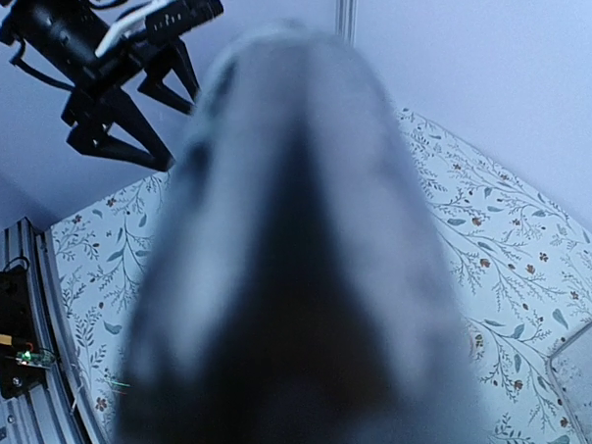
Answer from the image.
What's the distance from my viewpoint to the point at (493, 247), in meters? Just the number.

0.404

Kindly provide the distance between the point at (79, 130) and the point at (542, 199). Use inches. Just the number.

25.3

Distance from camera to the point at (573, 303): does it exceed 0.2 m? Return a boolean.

true

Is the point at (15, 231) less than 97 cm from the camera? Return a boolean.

true

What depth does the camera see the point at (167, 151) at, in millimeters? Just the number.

241

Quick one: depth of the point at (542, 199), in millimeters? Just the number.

466

